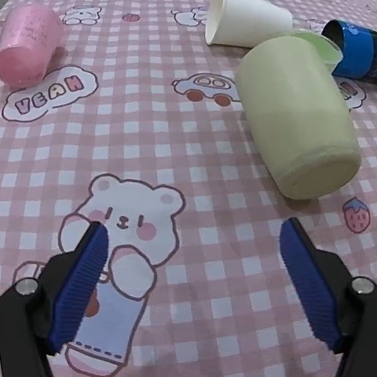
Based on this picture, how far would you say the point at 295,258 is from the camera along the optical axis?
103mm

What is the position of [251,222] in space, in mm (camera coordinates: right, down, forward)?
(43, 24, 205)

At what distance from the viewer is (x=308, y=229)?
0.206 m

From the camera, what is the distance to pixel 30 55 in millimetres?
227

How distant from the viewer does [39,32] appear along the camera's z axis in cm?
23.1

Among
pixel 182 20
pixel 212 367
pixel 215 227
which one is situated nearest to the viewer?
pixel 212 367

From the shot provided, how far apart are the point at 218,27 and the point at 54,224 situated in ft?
0.789

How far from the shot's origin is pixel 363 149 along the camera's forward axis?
25.6 centimetres

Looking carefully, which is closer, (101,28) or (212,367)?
(212,367)

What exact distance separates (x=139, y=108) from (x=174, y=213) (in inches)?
4.08

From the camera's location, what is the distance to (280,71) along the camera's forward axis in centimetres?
19.1

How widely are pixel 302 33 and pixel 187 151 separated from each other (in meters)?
0.193

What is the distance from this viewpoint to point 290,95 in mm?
183

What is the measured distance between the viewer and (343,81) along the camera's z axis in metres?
0.314

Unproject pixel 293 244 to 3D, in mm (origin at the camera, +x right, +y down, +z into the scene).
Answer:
(38, 21, 106)

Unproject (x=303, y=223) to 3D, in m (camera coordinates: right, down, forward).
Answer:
(0.082, 0.026, 0.208)

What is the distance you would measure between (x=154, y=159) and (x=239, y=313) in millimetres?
125

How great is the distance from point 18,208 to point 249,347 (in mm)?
175

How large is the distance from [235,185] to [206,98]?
94mm

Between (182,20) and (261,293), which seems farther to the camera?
(182,20)

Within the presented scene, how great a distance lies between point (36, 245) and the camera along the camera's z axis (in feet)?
0.584

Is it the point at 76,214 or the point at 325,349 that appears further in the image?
the point at 76,214

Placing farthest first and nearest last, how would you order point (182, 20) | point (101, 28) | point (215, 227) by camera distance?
1. point (182, 20)
2. point (101, 28)
3. point (215, 227)
